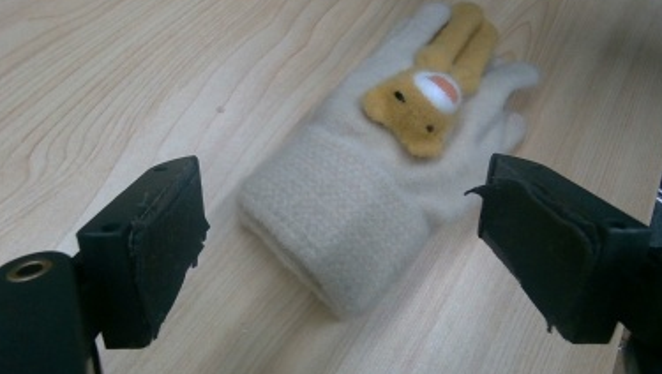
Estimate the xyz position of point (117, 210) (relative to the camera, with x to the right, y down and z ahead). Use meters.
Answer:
(-0.042, 0.005, 0.074)

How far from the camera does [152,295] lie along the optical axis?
7.3 centimetres

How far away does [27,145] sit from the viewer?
0.18 meters

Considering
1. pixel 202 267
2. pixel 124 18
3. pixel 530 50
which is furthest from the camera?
pixel 530 50

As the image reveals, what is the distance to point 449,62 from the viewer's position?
207 mm

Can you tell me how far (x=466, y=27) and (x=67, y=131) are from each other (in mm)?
224

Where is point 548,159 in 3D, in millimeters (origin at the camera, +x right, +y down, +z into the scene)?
(130, -16, 233)

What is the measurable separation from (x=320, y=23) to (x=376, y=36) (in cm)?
3.8

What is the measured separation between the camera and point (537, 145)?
0.24m

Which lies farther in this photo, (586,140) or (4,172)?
(586,140)

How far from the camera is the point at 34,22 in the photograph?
20.9cm

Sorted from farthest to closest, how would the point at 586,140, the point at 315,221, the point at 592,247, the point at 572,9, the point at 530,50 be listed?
the point at 572,9 → the point at 530,50 → the point at 586,140 → the point at 315,221 → the point at 592,247

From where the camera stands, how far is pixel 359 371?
6.48 inches

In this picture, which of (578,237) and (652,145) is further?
(652,145)

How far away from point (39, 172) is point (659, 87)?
0.39 metres

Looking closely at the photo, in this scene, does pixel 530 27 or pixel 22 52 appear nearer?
pixel 22 52

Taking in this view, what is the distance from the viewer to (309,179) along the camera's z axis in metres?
0.15

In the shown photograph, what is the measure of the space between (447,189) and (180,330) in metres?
0.13

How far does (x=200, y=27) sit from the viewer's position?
230 mm

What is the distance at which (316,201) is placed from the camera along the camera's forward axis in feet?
0.49

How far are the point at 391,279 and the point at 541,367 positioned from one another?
0.09m

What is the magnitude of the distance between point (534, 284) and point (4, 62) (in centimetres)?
25.9

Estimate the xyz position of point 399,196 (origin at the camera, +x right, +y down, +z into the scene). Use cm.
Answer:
(2.8, 0.4, 16.0)
